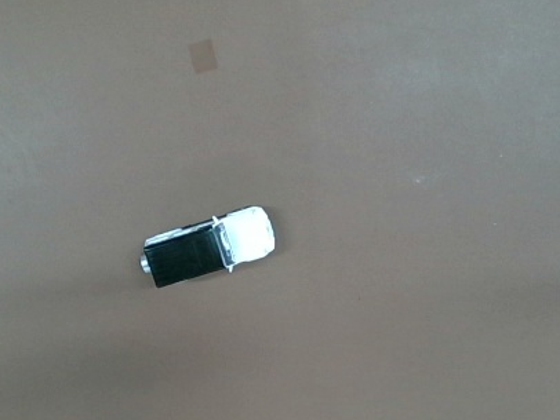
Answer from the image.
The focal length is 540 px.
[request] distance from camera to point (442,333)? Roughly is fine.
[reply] I'd estimate 56 centimeters.
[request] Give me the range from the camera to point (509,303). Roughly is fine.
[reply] About 56 centimeters.
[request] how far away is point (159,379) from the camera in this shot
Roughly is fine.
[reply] I'd estimate 56 centimeters.
